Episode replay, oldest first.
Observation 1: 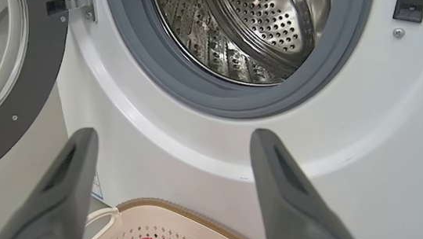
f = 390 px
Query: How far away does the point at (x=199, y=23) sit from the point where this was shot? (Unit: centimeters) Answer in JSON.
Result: {"result_cm": 81.2}
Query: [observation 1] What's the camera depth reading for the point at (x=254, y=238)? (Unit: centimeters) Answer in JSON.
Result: {"result_cm": 54.6}
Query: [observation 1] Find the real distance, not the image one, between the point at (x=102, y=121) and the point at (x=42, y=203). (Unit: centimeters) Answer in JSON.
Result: {"result_cm": 57.4}
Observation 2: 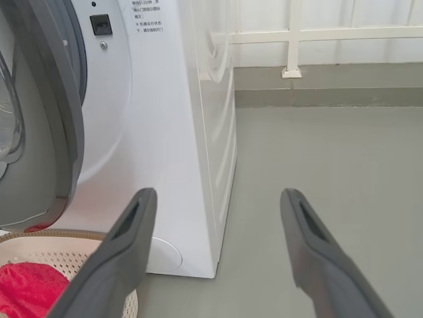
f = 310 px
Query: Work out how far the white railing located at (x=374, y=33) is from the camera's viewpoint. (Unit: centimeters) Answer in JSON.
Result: {"result_cm": 119.5}
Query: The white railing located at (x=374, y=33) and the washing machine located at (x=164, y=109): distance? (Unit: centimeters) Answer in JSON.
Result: {"result_cm": 112.0}
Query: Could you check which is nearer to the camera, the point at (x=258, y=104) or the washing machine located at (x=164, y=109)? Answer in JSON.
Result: {"result": "washing machine located at (x=164, y=109)"}
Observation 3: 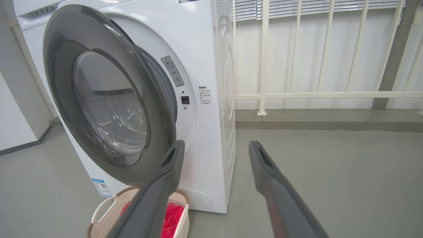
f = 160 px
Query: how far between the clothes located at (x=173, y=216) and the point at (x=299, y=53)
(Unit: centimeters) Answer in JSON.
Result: {"result_cm": 138.9}
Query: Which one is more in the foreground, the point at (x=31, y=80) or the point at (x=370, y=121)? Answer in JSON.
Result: {"result": "point at (x=370, y=121)"}
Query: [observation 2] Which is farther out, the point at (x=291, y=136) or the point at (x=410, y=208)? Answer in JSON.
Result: {"result": "point at (x=291, y=136)"}
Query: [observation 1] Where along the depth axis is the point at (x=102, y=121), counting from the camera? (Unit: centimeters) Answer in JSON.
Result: {"result_cm": 63.1}
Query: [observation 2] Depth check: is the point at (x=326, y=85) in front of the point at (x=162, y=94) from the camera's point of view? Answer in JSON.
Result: {"result": false}
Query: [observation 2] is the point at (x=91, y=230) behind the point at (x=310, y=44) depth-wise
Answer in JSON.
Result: {"result": false}
